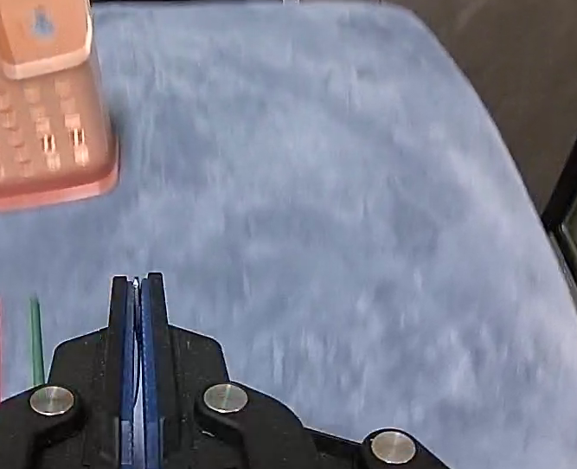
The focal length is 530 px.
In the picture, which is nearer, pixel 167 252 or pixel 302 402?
pixel 302 402

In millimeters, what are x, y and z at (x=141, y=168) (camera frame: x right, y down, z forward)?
(-103, -46, 365)

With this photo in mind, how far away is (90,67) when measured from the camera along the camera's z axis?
284 mm

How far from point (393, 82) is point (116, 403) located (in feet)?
1.351

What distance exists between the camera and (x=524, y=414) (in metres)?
0.265

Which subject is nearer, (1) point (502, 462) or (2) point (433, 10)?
(1) point (502, 462)

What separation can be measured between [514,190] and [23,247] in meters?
0.341

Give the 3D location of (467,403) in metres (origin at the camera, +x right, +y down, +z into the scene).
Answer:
(0.100, 0.091, 0.269)

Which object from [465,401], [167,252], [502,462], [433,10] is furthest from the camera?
[433,10]

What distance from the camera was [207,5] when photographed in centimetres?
52.7

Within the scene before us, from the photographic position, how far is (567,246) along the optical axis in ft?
4.168

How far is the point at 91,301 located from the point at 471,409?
222mm

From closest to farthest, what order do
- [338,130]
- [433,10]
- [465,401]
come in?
[465,401]
[338,130]
[433,10]

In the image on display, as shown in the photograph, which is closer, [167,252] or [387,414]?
[387,414]

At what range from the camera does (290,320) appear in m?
0.297

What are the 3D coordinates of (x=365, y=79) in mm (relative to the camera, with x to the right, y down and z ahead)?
(70, -130, 447)

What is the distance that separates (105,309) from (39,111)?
12.5cm

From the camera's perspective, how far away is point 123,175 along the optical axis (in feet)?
1.179

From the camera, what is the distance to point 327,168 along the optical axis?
37.5 centimetres

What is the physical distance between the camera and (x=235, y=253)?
0.322 metres

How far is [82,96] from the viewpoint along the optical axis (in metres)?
0.292

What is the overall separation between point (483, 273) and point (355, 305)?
0.288 ft

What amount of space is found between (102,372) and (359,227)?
10.47 inches
